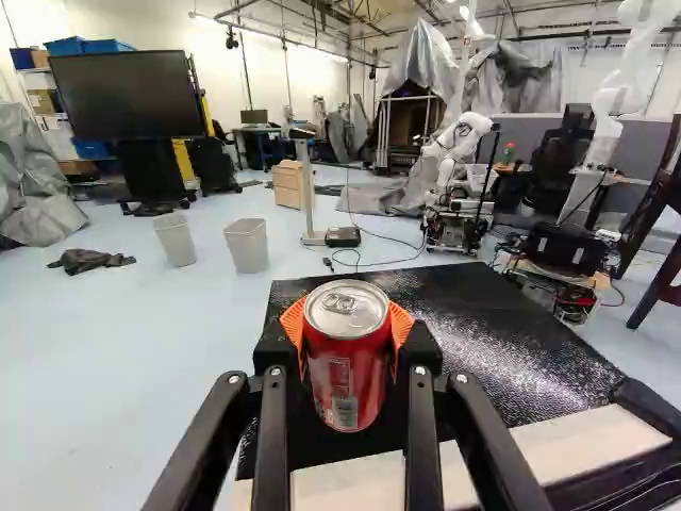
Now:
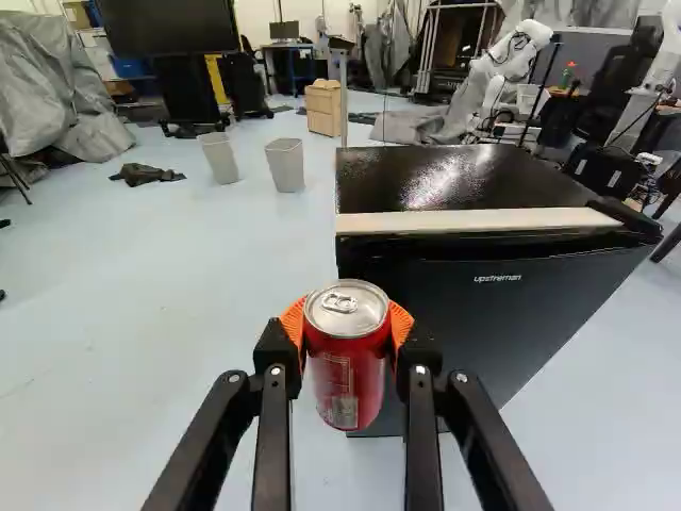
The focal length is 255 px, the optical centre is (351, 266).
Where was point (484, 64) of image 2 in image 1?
[434, 149]
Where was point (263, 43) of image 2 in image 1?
[234, 126]
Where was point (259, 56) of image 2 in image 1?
[229, 138]
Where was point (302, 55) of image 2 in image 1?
[271, 137]
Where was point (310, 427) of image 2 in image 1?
out of view
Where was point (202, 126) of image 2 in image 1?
[165, 203]
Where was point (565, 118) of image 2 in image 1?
[514, 191]
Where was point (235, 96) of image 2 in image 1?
[202, 174]
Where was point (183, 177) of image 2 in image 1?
[133, 261]
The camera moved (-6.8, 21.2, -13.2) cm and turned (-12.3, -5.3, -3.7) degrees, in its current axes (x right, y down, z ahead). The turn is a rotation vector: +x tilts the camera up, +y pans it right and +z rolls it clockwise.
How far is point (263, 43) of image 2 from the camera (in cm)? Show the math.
In image 1: (234, 126)
Lens distortion: small
With the camera's turn undone = (234, 126) rotated by (12.3, 5.3, 3.7) degrees = (257, 44)
Disparity in x = 257 − 263 = -6 px, too small to triangulate
Depth ≈ 578.0 cm
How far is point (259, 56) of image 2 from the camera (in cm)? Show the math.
In image 1: (229, 138)
Lens distortion: small
With the camera's turn undone = (229, 138) rotated by (12.3, 5.3, 3.7) degrees = (252, 59)
Disparity in x = 252 − 259 = -7 px, too small to triangulate
Depth ≈ 595.7 cm
